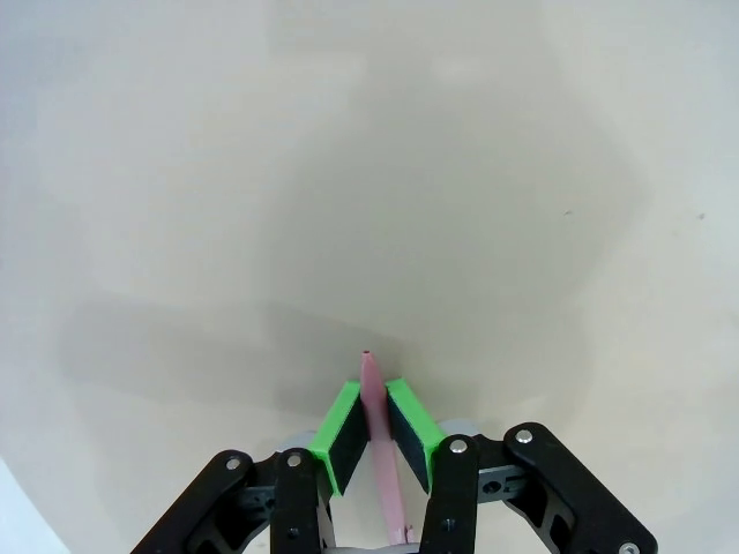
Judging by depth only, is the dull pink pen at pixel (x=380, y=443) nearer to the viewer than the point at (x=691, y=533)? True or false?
True.
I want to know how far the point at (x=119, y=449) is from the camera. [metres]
Its depth is about 0.188 m.
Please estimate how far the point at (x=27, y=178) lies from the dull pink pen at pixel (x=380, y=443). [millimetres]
Just about 182 mm.
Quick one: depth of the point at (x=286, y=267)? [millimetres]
Its depth is about 136 mm.
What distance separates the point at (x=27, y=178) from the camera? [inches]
5.0 in.
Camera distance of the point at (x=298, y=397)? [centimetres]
About 15.9 cm.
